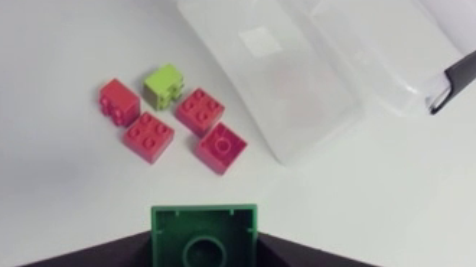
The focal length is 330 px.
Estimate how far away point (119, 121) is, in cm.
28.1
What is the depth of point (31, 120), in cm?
27.7
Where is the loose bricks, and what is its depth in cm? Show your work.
Pixel: (152, 136)
Edges: (133, 125), (165, 150)
Size in the image = √((165 - 133)² + (150 - 125)²) = 41 px
Real size ≈ 3.4 cm
Depth = focal length · real size / size in the image = 330 · 3.4 / 41 = 27.4 cm
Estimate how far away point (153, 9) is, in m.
0.353
